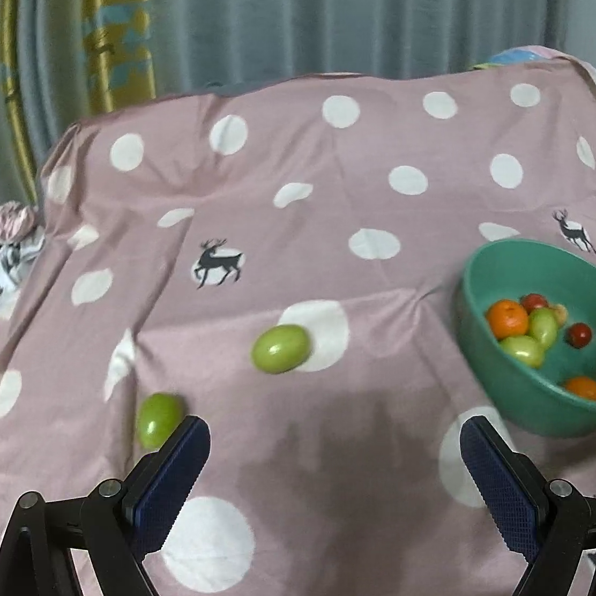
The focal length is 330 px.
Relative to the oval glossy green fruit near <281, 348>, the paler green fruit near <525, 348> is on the right in the image.
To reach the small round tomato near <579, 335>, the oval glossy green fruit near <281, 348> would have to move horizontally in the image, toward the right.
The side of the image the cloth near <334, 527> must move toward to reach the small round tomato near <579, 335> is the right.
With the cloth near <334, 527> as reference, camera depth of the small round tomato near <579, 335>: farther.
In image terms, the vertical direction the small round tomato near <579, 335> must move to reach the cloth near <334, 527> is down.
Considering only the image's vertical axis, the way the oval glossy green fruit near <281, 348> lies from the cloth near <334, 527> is up.
